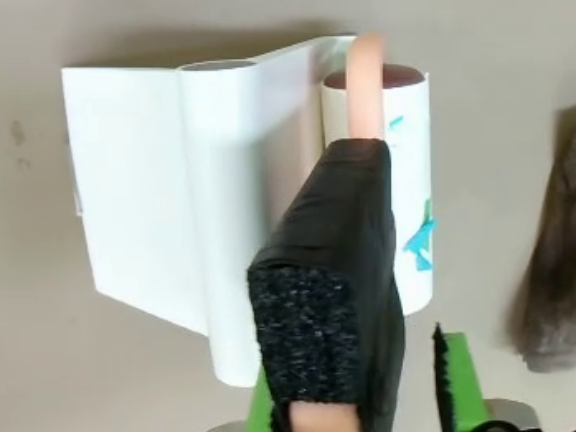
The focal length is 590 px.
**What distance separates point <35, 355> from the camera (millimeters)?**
280 millimeters

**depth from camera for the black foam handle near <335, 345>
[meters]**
0.100 meters

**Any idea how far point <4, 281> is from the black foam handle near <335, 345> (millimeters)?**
218 millimeters

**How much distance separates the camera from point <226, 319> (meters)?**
0.197 meters

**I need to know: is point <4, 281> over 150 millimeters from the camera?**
Yes

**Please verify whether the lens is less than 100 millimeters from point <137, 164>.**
No

